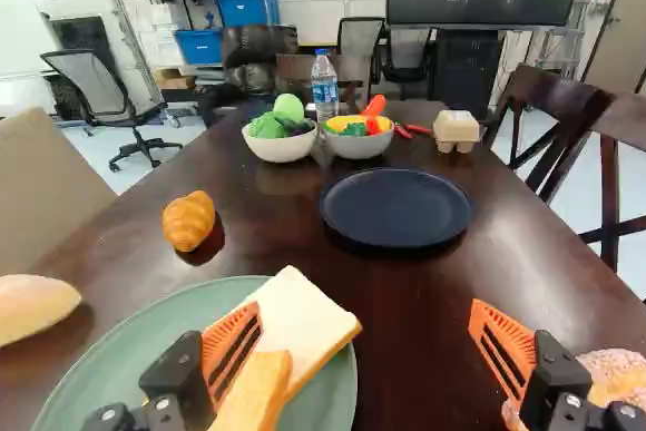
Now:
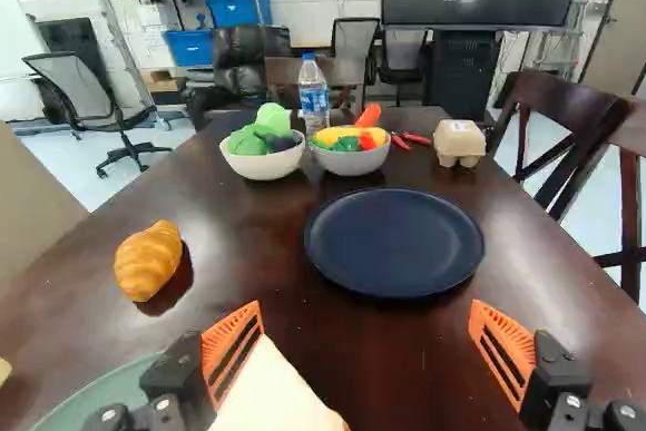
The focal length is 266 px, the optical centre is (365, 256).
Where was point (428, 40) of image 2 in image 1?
[431, 39]
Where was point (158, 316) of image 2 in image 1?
[199, 265]
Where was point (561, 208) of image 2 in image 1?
[549, 191]
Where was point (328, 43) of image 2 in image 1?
[334, 42]
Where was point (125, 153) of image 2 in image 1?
[136, 148]
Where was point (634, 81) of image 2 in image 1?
[636, 80]
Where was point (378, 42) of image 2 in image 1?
[382, 42]
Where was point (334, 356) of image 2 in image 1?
[347, 290]
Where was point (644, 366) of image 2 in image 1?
[600, 300]
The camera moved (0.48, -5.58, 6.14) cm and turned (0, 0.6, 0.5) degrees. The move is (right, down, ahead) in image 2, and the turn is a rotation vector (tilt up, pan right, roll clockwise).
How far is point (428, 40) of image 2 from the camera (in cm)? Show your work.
Same point in image 1: (431, 39)
Lens distortion: small
Corrected for the turn = (431, 39) rotated by (0, -0.6, -0.5) degrees = (426, 39)
Shift in x = 426 - 428 = -2 px, too small to triangulate
Depth ~ 287.9 cm
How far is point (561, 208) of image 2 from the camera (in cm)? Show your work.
Same point in image 1: (549, 191)
Lens distortion: small
Corrected for the turn = (549, 191) rotated by (0, -0.6, -0.5) degrees = (544, 190)
Shift in y = 190 - 208 = -18 px
Pixels from centre = 190 - 256 = -66 px
Depth = (focal length * move down - pixels from centre * move ahead) / shift = (266 * (-5.58) - (-66) * 6.14) / (-18) = (-1484.28 - (-405.24)) / (-18) = -1079.04 / (-18) = 59.9 cm
